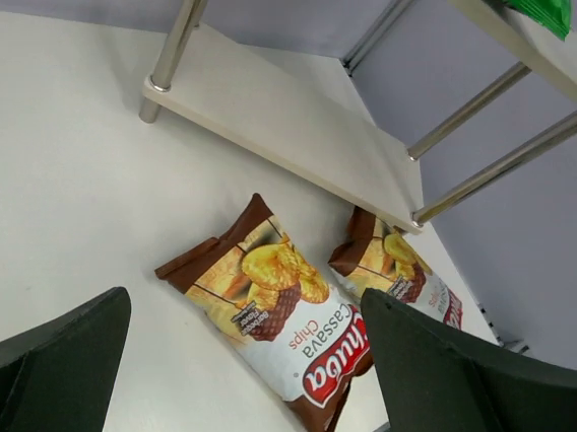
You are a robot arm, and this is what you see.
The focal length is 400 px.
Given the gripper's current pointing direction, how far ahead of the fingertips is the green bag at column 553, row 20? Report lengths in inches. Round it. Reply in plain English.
Measured along the approach axis, the fingertips are short of the green bag at column 553, row 20 by 13 in.

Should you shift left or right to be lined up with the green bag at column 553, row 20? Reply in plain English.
To reach the green bag at column 553, row 20, the hand has to go right.

